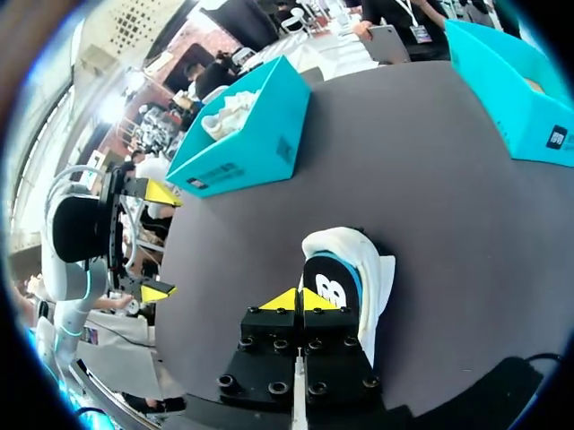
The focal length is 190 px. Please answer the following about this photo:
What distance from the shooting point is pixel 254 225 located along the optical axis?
0.364 m

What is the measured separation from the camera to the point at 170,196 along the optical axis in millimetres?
141

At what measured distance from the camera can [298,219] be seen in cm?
31.4

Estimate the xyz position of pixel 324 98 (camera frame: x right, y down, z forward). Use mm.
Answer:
(60, -305, 396)

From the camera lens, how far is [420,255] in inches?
7.78

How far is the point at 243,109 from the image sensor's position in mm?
417

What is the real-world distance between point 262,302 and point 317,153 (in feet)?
0.940

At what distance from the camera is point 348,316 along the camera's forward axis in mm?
78

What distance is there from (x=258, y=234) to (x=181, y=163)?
1.210 feet

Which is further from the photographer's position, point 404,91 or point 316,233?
point 404,91

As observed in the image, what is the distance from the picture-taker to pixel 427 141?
0.232 m

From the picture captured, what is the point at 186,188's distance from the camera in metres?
0.471

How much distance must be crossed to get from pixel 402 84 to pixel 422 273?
0.383 meters

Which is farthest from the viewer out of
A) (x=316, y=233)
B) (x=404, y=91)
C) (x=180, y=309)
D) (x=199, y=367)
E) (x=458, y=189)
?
(x=180, y=309)

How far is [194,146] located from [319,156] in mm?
430

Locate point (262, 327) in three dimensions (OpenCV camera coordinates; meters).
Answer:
(-0.016, 0.046, 0.071)

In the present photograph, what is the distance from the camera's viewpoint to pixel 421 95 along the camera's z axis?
0.256 meters

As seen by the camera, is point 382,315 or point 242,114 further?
point 242,114

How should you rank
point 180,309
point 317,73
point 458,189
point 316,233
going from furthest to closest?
point 317,73 → point 180,309 → point 458,189 → point 316,233

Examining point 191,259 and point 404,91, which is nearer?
point 404,91

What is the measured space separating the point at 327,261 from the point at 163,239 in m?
2.704

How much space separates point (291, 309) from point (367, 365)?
0.150 feet

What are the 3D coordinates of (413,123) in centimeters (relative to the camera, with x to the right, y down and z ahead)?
(19.7, -17.0, 25.4)
